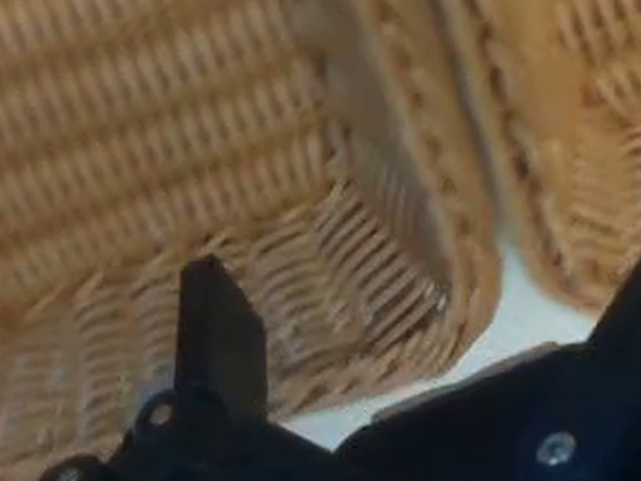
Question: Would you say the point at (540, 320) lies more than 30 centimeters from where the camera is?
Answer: Yes.

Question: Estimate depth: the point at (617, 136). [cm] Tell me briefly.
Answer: Looks like 40.0 centimeters.

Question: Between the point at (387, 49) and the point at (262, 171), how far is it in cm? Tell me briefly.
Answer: ~8.8 centimeters

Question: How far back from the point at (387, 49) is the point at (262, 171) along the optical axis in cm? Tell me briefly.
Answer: 7.8 centimeters more distance.

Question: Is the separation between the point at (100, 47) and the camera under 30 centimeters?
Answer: No.

